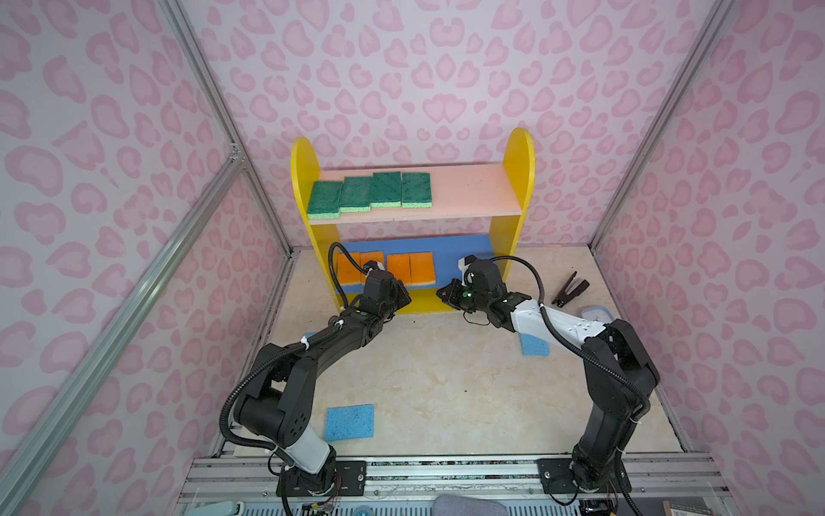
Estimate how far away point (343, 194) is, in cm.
75.2
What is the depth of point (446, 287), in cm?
87.5
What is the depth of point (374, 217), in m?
0.730
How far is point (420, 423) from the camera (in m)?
0.834
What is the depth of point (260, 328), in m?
1.065
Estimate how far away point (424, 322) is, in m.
1.023
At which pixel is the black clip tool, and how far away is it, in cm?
(563, 297), 105.0 cm
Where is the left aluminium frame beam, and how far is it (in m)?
(218, 188), 0.826 m
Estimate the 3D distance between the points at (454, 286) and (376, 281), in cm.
21.1
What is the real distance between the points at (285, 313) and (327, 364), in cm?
58.1
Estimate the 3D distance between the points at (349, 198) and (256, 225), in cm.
51.0
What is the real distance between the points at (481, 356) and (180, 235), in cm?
81.5
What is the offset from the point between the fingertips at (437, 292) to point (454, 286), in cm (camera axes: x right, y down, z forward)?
3.9, -2.1, -10.2
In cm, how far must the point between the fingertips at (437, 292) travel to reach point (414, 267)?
11.3
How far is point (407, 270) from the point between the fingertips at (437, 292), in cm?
11.6
